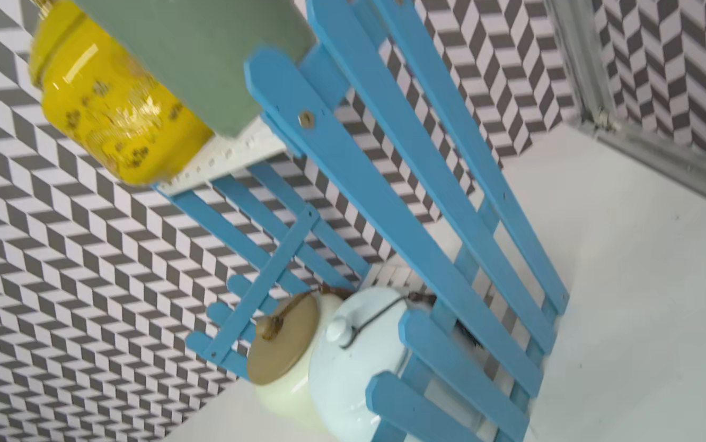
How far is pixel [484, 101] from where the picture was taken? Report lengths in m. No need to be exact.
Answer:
0.47 m.
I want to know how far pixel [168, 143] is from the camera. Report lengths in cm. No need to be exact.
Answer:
25 cm.
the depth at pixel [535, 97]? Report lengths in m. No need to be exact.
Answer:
0.48 m.
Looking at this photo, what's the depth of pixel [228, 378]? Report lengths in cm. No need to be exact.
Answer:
61 cm.
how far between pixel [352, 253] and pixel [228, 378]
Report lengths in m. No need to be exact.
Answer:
0.32 m.
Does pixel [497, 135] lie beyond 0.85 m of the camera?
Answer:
No.
